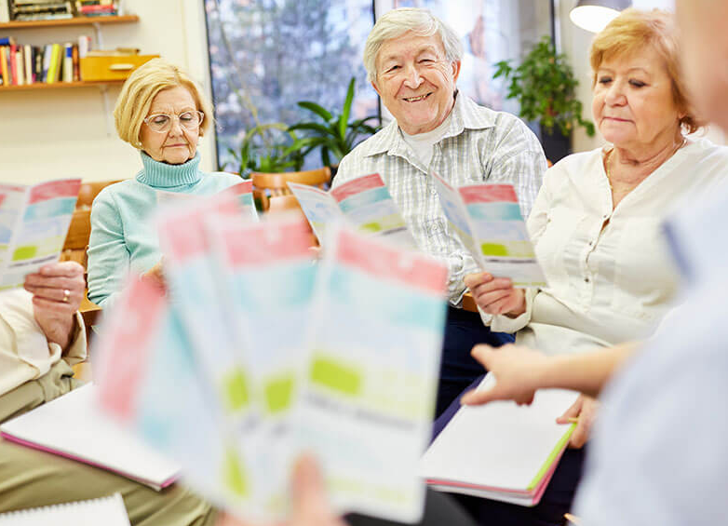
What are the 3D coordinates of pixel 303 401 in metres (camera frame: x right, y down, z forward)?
(-0.05, 0.12, 0.57)

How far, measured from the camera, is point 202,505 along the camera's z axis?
3.85ft

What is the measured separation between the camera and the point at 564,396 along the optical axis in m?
1.39

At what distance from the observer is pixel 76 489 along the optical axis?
3.77 feet

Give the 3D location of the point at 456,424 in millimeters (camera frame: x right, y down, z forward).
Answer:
(174, 302, 1283)

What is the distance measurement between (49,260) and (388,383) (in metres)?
0.80

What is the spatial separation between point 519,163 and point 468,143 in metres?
0.17

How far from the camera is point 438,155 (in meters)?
2.10

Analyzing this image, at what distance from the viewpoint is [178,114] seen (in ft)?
7.09

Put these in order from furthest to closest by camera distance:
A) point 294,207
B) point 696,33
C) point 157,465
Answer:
1. point 294,207
2. point 157,465
3. point 696,33

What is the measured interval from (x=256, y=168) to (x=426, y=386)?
4359 millimetres

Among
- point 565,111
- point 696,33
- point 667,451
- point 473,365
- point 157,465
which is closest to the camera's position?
point 667,451

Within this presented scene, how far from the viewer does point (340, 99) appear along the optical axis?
5320 mm

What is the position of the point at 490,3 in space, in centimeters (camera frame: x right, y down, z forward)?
(95, -196, 516)

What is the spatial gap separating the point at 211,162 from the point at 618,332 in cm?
418

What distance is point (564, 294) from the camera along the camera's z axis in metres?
1.56

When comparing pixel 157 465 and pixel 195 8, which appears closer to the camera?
pixel 157 465

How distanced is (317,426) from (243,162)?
4387mm

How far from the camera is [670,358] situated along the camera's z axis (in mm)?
433

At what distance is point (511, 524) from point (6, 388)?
99 cm

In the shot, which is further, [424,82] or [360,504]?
[424,82]

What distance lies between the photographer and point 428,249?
2.02 metres

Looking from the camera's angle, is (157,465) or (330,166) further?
(330,166)
